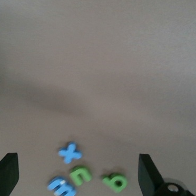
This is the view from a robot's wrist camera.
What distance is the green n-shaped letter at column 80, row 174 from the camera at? Maybe 28.9 centimeters.
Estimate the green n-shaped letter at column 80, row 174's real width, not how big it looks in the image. Looks like 2.6 centimeters.
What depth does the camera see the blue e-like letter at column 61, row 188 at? Roughly 28.8 centimeters.
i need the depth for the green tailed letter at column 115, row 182 Approximately 29.1 centimeters.
